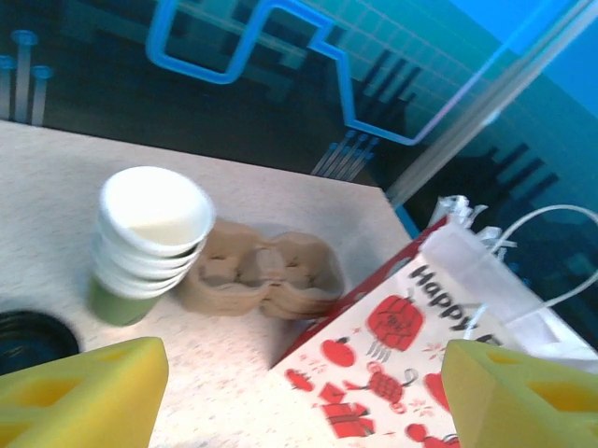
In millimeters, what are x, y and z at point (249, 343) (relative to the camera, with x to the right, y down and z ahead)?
(-63, 153, 465)

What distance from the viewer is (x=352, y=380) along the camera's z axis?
1.282 ft

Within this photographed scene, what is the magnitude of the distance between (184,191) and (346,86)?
0.425 metres

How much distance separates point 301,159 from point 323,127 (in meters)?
0.084

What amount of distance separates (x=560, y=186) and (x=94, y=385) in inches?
32.51

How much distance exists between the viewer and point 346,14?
541 millimetres

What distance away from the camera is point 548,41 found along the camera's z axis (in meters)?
0.695

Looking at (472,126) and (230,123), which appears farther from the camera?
(472,126)

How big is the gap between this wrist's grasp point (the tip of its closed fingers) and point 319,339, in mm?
314

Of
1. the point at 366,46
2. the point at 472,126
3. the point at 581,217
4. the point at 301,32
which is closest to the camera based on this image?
the point at 301,32

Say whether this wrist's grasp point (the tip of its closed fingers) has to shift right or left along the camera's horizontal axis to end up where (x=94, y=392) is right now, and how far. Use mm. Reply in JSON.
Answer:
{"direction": "left", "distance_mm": 38}

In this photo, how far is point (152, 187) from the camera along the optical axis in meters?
0.323

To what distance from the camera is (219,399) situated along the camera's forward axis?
0.402 m

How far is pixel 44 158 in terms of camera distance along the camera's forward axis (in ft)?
1.569

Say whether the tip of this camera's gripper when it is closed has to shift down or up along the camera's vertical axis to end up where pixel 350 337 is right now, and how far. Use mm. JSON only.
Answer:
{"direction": "down", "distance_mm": 82}

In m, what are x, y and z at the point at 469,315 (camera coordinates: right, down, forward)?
(0.140, 0.075, 0.296)

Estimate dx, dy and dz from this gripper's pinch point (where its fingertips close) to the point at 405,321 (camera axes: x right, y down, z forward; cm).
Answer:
(9.5, 5.4, 23.4)

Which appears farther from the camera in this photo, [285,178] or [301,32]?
[285,178]

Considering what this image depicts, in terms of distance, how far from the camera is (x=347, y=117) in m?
0.707

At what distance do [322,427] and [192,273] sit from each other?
0.252m

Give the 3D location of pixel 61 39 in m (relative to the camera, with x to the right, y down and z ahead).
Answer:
(-0.288, -0.223, 0.436)

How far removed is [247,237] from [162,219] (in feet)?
0.471

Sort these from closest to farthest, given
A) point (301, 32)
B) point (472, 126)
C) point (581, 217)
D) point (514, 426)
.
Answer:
point (514, 426) → point (301, 32) → point (581, 217) → point (472, 126)

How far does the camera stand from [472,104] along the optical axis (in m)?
0.803

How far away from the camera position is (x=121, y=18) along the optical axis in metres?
0.442

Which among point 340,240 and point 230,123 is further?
point 340,240

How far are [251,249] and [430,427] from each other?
27.6 centimetres
